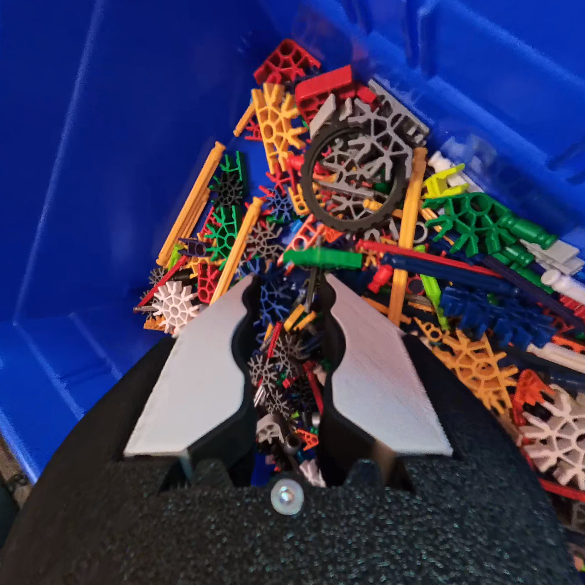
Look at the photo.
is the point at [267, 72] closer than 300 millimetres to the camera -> yep
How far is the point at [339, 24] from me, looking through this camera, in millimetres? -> around 99 millimetres
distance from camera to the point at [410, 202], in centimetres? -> around 12.0 centimetres
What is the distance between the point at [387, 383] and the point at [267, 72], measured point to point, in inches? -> around 6.0 inches
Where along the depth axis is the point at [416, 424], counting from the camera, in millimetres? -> around 66 millimetres
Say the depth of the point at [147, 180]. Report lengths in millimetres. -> around 154 millimetres
